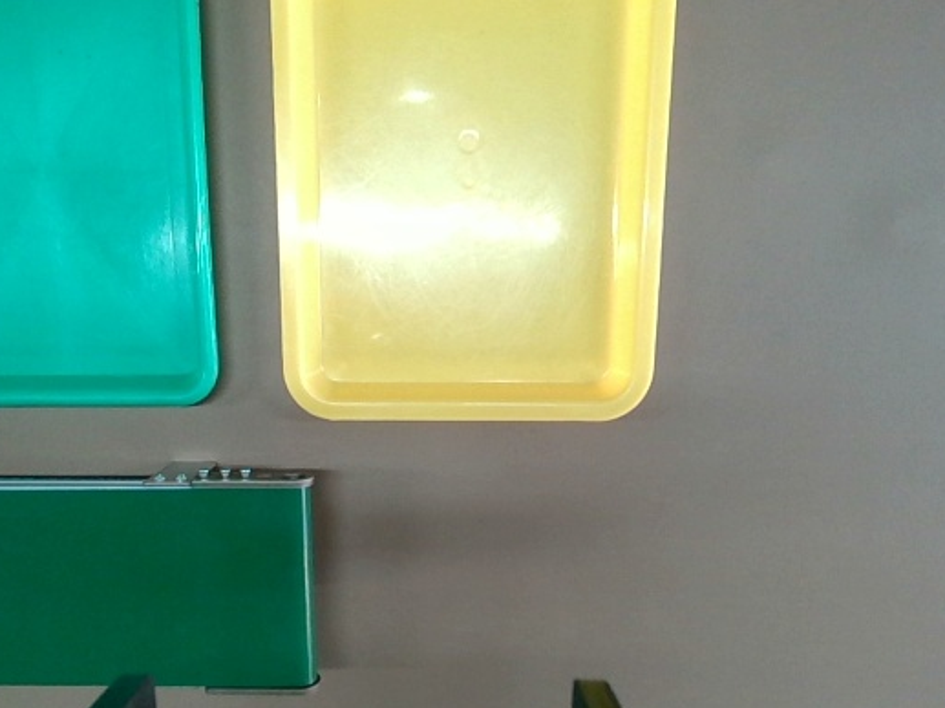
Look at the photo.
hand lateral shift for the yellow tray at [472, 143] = Right 5 centimeters.
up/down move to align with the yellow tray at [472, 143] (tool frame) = Up 23 centimeters.
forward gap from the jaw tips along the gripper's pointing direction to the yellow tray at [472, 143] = 36 centimeters.
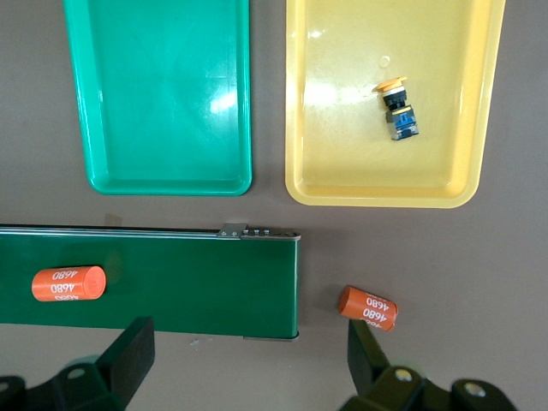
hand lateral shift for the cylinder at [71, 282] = Left 27 centimeters.
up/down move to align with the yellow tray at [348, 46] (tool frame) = Up 24 centimeters.
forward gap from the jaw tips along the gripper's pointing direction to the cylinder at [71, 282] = 29 centimeters.
